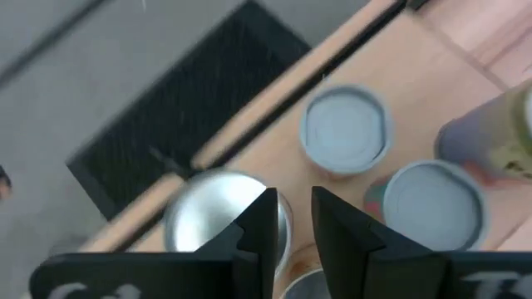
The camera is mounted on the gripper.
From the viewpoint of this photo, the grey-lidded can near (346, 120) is 19.2 centimeters away.
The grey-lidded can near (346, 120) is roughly 6.4 centimeters across.
